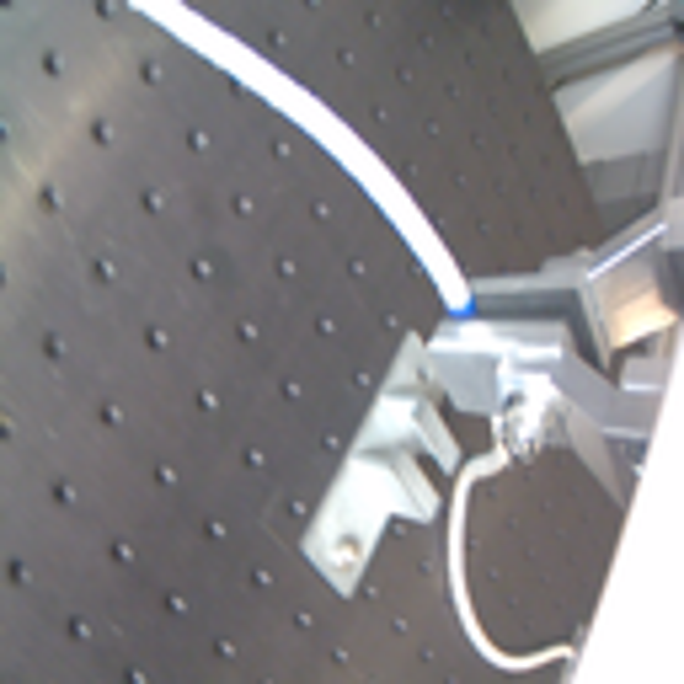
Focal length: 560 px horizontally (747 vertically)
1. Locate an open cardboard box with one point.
I'd need a view that shows the open cardboard box, and this one doesn't.
2. Is a bracket visible?
Yep.
